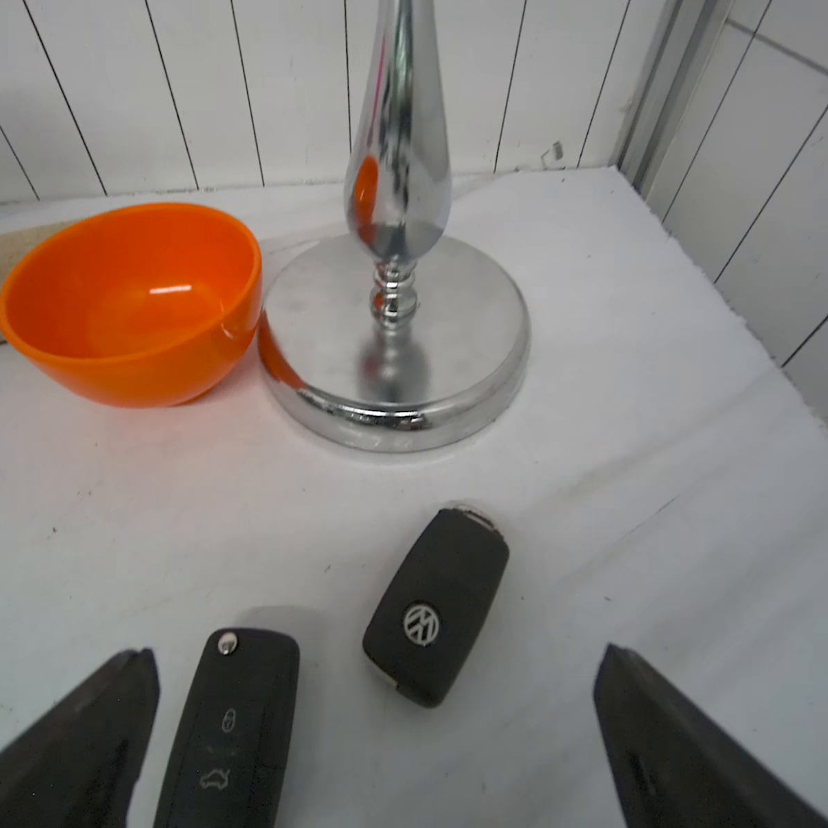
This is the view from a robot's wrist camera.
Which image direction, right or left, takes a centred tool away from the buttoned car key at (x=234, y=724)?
Right.
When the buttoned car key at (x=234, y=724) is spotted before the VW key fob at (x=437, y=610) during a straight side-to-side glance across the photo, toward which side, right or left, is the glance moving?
Right.
